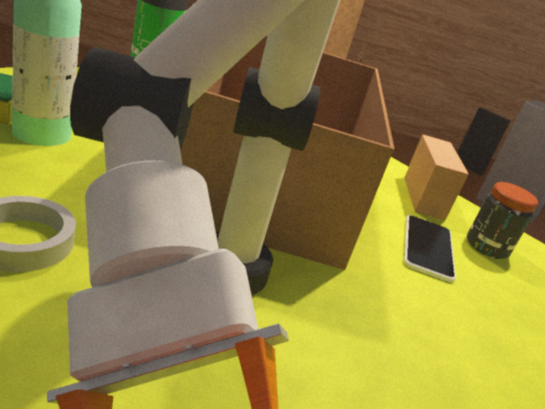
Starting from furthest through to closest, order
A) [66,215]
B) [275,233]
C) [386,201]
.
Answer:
[386,201]
[275,233]
[66,215]

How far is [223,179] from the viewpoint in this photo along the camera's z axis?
609 millimetres

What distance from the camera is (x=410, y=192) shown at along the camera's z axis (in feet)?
2.92

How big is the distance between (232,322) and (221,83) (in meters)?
0.73

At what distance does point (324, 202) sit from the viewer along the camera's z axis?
1.989ft

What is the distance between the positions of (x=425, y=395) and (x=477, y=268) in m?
0.29

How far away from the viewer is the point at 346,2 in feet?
7.75

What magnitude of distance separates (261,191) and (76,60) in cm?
36.3

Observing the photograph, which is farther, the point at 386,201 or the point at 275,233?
the point at 386,201

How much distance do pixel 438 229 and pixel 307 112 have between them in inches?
16.58

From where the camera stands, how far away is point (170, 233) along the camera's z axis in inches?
10.96

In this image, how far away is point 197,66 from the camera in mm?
346

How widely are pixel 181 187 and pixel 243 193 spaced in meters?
0.21

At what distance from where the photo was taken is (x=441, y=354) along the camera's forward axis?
55.4cm

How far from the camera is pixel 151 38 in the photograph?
952 millimetres

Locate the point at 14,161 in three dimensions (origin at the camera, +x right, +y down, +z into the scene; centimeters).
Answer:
(-32.5, -5.4, 66.8)

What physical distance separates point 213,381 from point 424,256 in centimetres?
37.6

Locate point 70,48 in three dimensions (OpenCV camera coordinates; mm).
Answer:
(-258, -200, 674)

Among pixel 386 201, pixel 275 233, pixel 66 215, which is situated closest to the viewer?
pixel 66 215

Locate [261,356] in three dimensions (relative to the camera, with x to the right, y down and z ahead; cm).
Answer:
(-0.6, 7.4, 25.4)

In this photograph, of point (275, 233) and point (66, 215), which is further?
point (275, 233)

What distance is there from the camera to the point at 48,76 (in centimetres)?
67.3
